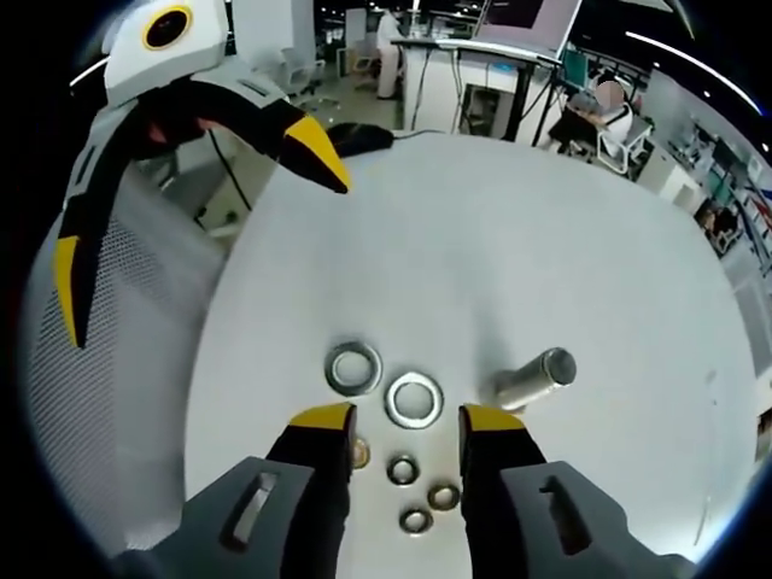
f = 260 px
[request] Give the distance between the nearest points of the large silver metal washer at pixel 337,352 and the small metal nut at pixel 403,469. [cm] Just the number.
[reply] 4
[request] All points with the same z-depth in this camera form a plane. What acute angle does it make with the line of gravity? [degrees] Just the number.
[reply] 57
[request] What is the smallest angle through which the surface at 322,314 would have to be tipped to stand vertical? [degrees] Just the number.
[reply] 90
